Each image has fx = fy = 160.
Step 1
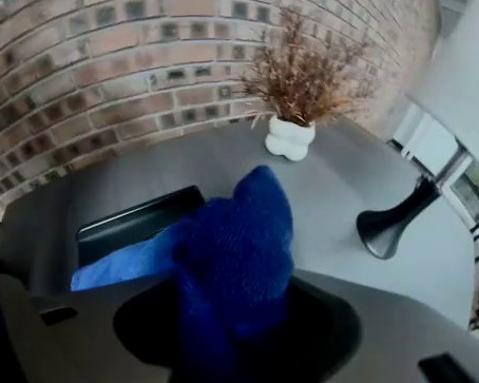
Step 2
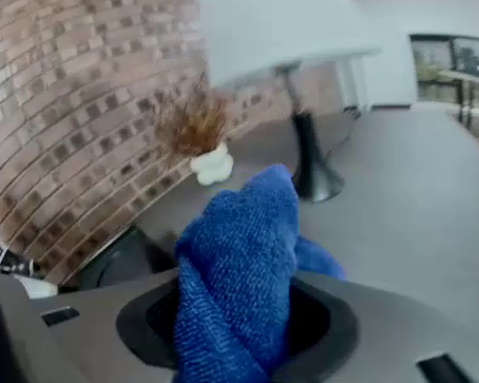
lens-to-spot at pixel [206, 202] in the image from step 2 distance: 36 cm
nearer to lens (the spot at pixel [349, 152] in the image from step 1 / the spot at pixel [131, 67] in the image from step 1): the spot at pixel [131, 67] in the image from step 1
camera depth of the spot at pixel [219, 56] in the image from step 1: 36 cm
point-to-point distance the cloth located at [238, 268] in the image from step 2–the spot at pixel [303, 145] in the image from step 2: 22 cm
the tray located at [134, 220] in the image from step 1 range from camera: 14 cm
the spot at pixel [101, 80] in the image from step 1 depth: 26 cm
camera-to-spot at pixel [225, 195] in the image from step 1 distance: 26 cm
